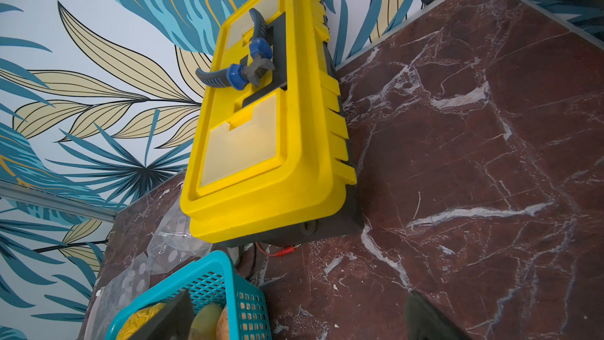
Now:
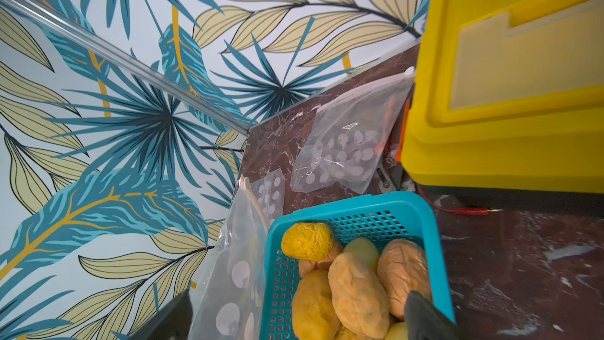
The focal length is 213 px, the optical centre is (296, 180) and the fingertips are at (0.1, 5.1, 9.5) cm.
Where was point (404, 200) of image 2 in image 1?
[214, 259]
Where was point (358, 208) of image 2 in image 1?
[186, 277]
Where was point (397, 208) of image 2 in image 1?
[214, 267]
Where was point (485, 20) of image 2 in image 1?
[220, 126]
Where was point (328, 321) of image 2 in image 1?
out of view
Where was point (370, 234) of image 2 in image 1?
[216, 298]
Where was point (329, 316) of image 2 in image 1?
out of view
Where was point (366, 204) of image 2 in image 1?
[191, 271]
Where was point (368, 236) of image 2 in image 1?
[215, 300]
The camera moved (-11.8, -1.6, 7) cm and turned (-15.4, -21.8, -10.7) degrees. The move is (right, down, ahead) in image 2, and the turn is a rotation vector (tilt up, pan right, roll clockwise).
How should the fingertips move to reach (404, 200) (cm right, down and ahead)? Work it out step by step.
Same point in image 1: (214, 259)
Lens distortion: small
With the camera's turn undone = (214, 259) rotated by (15.4, 21.8, 10.7) degrees = (294, 188)
Disparity in x = 294 - 404 = -110 px
Pixels from centre = 294 - 296 = -2 px
Depth = (focal length * move right - pixels from centre * move ahead) / disparity = (213 * (-11.8) - (-2) * 7) / (-110) = (-2513.4 - (-14)) / (-110) = -2499.4 / (-110) = 22.7 cm
Right of the camera = (x - centre x) * depth / focal length = (404 - 296) * 22.7 / 213 = 11.5 cm
Down from the camera = (y - centre y) * depth / focal length = (200 - 180) * 22.7 / 213 = 2.1 cm
Offset = (right, down, depth) - fingertips = (11.5, 2.1, 22.7) - (0.1, 5.1, 9.5) = (11.4, -3.0, 13.2) cm
Between the fingers? no
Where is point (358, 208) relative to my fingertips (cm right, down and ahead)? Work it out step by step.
Same point in image 1: (186, 277)
Lens distortion: small
With the camera's turn undone = (186, 277) rotated by (15.4, 21.8, 10.7) degrees = (271, 196)
Disparity in x = 271 - 358 = -87 px
Pixels from centre = 271 - 296 = -25 px
Depth = (focal length * move right - pixels from centre * move ahead) / disparity = (213 * (-11.8) - (-25) * 7) / (-87) = (-2513.4 - (-175)) / (-87) = -2338.4 / (-87) = 26.9 cm
Right of the camera ~ 7.9 cm
Down from the camera ~ 3.3 cm
Offset = (right, down, depth) - fingertips = (7.9, 3.3, 26.9) - (0.1, 5.1, 9.5) = (7.8, -1.8, 17.4) cm
Between the fingers? no
